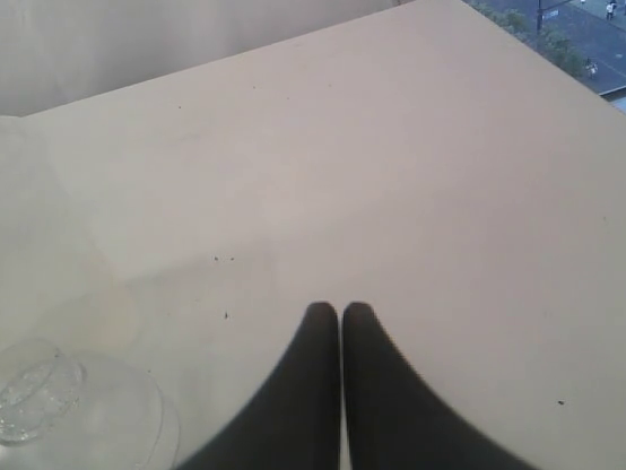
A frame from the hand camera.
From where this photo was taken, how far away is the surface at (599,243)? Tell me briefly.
Somewhere near 34.7 cm.

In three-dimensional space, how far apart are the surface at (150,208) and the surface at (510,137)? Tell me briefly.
They're about 30.8 cm apart.

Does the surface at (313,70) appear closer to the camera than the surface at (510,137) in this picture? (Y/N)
N

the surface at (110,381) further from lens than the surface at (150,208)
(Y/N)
N

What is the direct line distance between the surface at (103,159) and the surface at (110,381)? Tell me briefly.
31.2 cm

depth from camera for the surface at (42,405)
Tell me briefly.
I'd say 27.1 cm.

